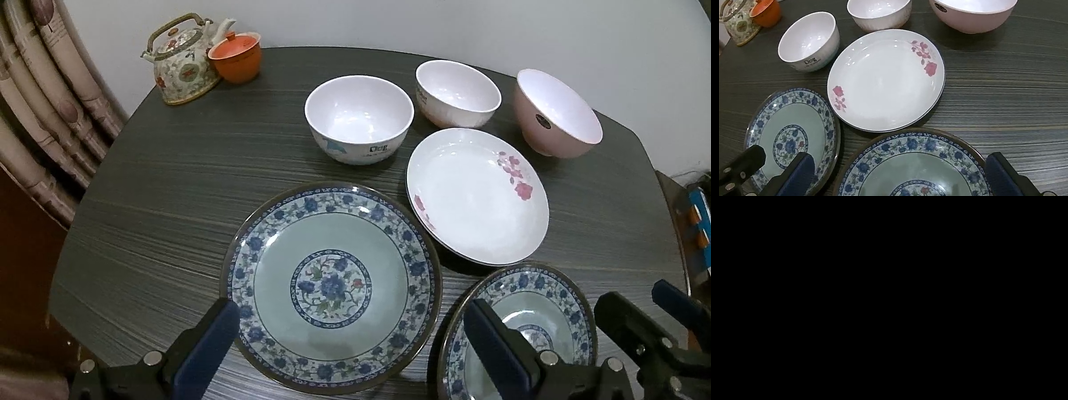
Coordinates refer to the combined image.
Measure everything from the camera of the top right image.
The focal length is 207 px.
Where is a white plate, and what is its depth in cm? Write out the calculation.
Location: (886, 79)
Endpoints: (829, 100), (943, 61)
Size in the image = √((943 - 829)² + (100 - 61)²) = 120 px
Physical size ≈ 16.6 cm
Distance from the camera = focal length · physical size / size in the image = 207 · 16.6 / 120 = 28.6 cm
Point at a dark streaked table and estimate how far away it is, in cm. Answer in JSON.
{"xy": [1050, 101], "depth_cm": 24.6}
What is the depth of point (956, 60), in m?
0.305
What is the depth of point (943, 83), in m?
0.253
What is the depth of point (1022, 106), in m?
0.252
